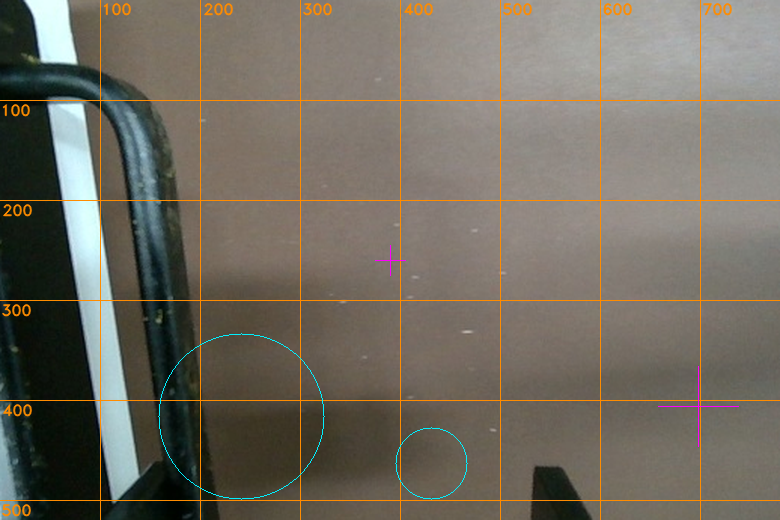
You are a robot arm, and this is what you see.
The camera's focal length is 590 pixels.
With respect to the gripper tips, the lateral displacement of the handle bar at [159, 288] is 1.7 in left.
